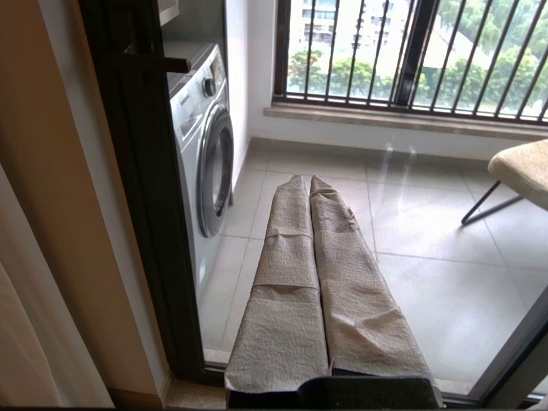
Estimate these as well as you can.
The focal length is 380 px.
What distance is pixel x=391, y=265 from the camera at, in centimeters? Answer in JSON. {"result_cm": 164.9}
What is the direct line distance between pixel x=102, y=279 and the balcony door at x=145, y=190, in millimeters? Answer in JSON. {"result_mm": 211}
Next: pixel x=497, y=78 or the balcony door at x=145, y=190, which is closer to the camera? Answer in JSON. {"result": "balcony door at x=145, y=190"}
